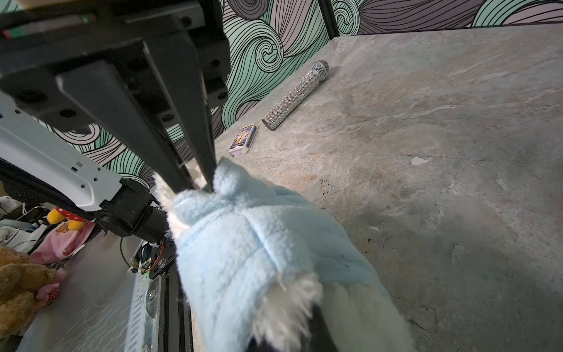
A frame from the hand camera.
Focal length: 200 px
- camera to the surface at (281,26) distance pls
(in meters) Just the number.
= 0.675
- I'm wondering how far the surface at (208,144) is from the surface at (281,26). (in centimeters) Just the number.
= 73.6
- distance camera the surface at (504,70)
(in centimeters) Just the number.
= 30.0
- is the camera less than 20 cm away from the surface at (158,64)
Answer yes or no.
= yes
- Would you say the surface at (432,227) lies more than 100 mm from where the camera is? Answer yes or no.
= yes
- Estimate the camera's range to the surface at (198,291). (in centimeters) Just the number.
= 6.7
